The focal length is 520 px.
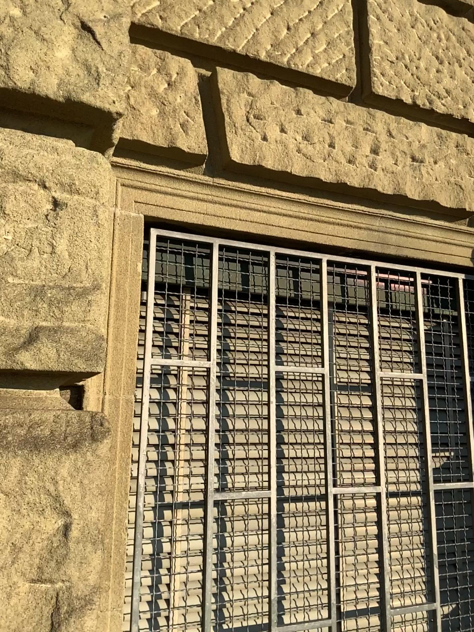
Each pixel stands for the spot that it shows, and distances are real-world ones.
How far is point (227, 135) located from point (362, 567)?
4.75 ft

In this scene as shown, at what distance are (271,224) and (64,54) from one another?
798 millimetres

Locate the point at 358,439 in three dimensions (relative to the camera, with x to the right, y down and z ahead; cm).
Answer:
(42, 45, 180)

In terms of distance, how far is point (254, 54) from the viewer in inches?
64.4

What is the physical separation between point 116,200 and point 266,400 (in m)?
0.73

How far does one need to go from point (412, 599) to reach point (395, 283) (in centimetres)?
109

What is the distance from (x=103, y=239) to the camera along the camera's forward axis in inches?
39.3

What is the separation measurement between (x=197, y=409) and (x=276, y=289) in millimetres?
456

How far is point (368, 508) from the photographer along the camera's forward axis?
1768mm

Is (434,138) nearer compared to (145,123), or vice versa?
(145,123)

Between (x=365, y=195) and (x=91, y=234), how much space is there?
107 cm

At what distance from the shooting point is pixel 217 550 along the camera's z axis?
1.54m

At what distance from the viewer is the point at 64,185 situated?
3.23 ft

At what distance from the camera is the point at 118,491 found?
1310 mm

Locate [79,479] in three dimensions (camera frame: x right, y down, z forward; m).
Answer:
(-0.25, 0.27, 0.84)

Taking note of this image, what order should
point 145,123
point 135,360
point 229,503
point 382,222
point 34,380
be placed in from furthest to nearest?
point 382,222 > point 229,503 > point 135,360 > point 145,123 > point 34,380

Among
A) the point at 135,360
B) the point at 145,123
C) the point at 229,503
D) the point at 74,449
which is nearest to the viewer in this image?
the point at 74,449

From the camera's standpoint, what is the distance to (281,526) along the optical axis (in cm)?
158

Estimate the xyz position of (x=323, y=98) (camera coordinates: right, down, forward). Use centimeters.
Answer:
(28, -68, 170)

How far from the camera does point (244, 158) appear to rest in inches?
60.9

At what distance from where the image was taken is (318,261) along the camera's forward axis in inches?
69.3

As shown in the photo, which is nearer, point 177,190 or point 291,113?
point 177,190
